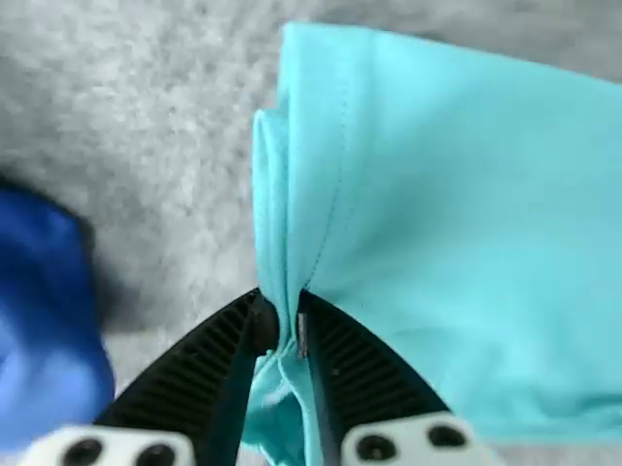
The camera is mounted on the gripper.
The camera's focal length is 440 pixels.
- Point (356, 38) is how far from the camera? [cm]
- Point (356, 38) sits about 10.9 cm away.
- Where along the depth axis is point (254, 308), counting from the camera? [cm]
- Its depth is about 11.9 cm.
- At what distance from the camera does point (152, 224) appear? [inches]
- About 5.7 in.
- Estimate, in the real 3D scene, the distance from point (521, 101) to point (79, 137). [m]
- Around 0.120 m.
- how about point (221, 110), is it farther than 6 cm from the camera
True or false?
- True
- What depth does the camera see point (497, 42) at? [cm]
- About 11.4 cm.
